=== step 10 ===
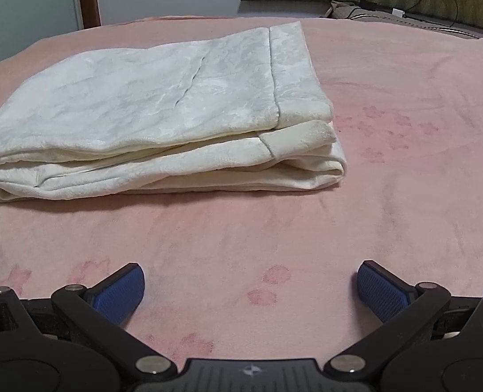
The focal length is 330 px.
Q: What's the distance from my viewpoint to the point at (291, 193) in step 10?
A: I'd estimate 19.1 cm.
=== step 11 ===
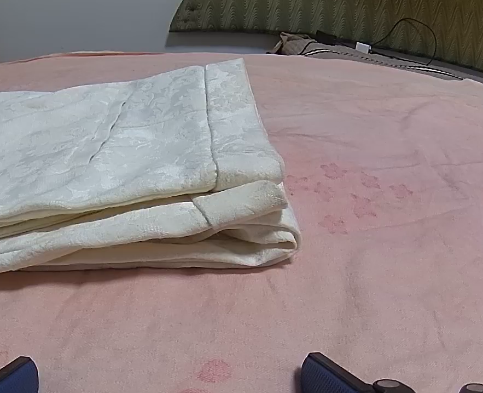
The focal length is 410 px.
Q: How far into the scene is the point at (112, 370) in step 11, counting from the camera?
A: It's about 13.4 cm away.
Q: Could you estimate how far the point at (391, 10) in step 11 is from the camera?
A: 131.8 cm or so.
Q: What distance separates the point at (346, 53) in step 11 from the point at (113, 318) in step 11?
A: The distance is about 118.4 cm.
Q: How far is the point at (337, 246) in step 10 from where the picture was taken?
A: It's about 15.9 cm away.
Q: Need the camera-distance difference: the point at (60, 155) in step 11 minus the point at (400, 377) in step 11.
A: I'd say 8.6 cm.
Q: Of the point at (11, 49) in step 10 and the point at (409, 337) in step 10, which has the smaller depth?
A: The point at (409, 337) in step 10 sits closer.
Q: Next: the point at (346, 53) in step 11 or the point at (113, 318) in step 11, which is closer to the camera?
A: It's the point at (113, 318) in step 11.
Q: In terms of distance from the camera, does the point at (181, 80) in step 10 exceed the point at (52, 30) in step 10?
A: no
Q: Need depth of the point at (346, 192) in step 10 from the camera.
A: I'd say 18.9 cm.
